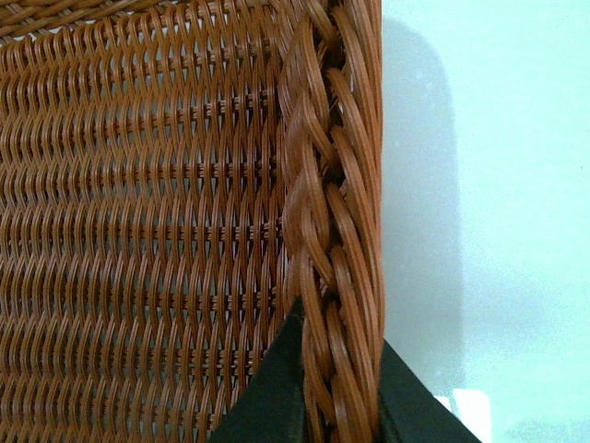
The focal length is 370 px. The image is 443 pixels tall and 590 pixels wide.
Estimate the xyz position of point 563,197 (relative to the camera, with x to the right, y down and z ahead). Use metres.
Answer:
(0.092, -0.010, 0.125)

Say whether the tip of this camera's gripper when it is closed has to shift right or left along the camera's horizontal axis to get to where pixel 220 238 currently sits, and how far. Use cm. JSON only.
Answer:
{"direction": "left", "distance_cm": 3.5}

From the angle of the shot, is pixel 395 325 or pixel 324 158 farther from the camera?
pixel 395 325

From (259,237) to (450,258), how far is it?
68 mm

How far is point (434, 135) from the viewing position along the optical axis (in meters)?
0.14

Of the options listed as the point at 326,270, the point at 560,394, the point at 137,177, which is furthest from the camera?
the point at 137,177

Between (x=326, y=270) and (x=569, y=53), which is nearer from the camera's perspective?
(x=326, y=270)

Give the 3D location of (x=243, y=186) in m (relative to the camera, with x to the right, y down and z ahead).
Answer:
(-0.019, -0.015, 0.138)

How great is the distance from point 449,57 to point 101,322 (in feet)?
0.55

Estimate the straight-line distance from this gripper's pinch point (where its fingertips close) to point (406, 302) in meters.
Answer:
0.04

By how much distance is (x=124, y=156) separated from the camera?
0.15m

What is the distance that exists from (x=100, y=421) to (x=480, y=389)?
0.14m

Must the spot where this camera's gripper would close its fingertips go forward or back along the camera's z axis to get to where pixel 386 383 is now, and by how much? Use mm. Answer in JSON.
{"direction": "back", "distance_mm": 32}

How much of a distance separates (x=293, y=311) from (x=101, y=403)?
100 mm

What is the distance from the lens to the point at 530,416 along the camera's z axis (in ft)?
0.39

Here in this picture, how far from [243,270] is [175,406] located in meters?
0.06

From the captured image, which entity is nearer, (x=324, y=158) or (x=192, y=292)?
(x=324, y=158)

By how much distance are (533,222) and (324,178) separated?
9.1 centimetres

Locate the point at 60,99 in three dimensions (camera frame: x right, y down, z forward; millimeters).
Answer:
(-102, -55, 159)

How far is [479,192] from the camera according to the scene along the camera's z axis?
13.0cm

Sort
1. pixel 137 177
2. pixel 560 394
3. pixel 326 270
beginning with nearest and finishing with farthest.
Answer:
pixel 326 270, pixel 560 394, pixel 137 177

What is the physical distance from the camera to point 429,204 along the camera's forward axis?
13.3cm

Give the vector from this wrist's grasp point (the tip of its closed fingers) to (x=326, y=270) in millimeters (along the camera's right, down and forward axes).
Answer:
(-2, -14, -29)

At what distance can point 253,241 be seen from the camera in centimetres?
13.5

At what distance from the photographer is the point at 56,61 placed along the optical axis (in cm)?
15.9

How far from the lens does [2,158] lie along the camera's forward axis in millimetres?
162

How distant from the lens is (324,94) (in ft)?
0.25
